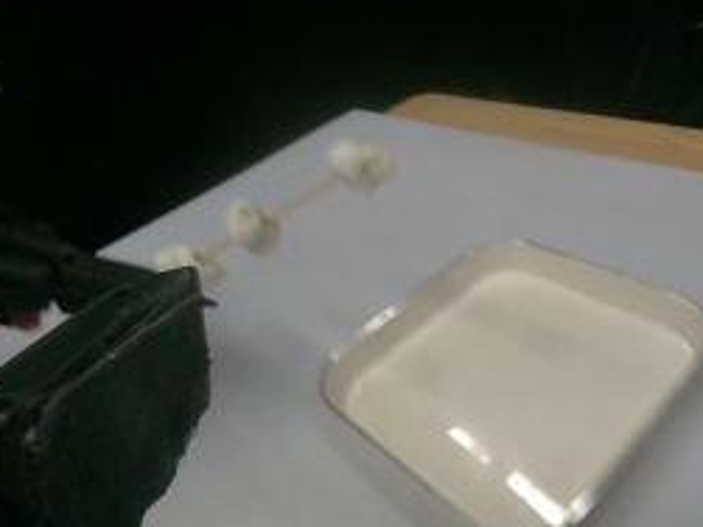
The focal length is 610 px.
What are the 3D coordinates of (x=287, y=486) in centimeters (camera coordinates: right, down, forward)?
(-2.9, 10.2, 28.7)

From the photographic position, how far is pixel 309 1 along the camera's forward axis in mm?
978

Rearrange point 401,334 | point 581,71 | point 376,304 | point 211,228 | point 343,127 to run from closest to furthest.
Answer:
1. point 401,334
2. point 376,304
3. point 211,228
4. point 343,127
5. point 581,71

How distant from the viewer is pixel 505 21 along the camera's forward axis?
1266 millimetres

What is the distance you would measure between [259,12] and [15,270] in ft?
2.470

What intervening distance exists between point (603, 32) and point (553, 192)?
123.1cm

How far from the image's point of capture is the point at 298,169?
1.931ft

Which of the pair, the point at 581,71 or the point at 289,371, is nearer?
the point at 289,371

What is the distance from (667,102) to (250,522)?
5.483 feet

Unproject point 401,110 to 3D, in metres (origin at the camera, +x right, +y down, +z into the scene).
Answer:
(0.058, -0.172, 0.683)

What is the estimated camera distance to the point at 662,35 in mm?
1492

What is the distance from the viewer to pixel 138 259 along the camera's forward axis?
0.530 meters

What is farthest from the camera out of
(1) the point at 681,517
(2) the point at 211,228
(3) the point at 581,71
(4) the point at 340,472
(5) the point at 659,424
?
(3) the point at 581,71

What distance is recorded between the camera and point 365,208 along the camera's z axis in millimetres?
483

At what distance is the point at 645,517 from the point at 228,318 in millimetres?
282

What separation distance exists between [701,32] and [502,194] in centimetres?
150.9

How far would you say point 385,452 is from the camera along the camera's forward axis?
268 millimetres

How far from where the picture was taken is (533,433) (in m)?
0.262

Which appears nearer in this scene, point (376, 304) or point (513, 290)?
point (513, 290)

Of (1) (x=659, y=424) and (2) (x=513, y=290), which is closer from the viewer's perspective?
(1) (x=659, y=424)

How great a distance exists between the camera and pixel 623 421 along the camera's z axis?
0.249m

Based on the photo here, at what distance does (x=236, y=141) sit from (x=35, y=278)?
0.670 meters

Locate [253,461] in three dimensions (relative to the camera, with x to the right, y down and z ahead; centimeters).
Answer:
(-4.6, 9.6, 30.6)
